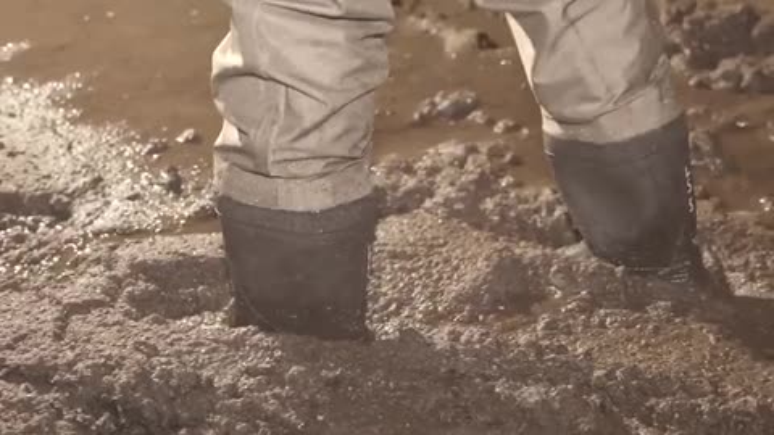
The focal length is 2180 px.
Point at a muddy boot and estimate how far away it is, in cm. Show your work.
Pixel: (637, 208)
Edges: (574, 140), (703, 298)
Span in pixels = sqrt((703 - 574)**2 + (298 - 140)**2) = 204 px
Real span ~ 21.0 cm
Depth = focal length * real span / span in pixels = 2180 * 21.0 / 204 = 224.4 cm
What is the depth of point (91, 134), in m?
2.653
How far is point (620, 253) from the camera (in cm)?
227.4
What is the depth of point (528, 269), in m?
2.289
